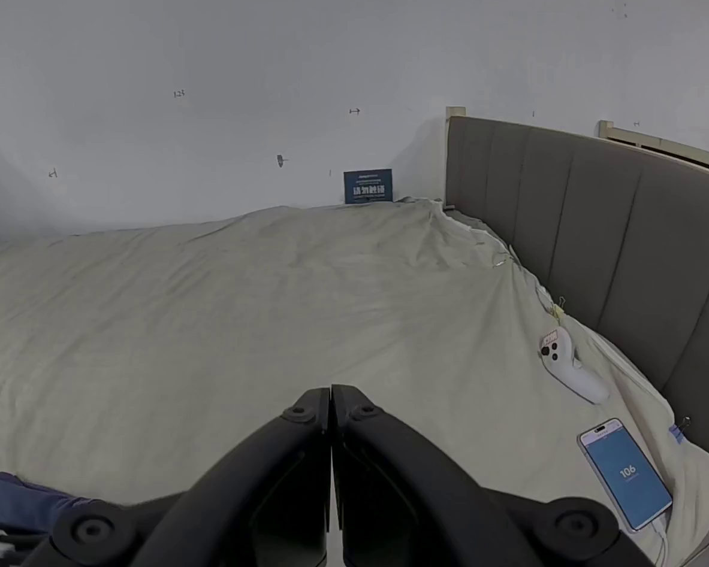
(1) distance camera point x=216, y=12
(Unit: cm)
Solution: 82.1
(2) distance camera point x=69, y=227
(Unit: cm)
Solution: 108.7
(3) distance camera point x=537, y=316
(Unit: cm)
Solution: 52.9
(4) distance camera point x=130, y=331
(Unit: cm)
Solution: 54.7
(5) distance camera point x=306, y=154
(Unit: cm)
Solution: 111.8
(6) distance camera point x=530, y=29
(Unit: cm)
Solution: 96.1
